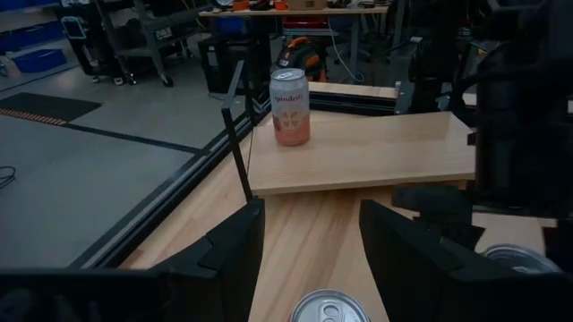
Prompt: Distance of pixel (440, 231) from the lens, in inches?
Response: 8.1 in

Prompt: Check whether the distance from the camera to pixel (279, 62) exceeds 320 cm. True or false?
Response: false

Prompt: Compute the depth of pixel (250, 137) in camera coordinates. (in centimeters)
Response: 61.3 cm

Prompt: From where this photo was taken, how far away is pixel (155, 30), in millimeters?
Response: 3251 mm

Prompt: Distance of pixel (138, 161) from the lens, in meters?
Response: 2.242 m

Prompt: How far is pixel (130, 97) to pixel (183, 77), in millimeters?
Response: 735 mm

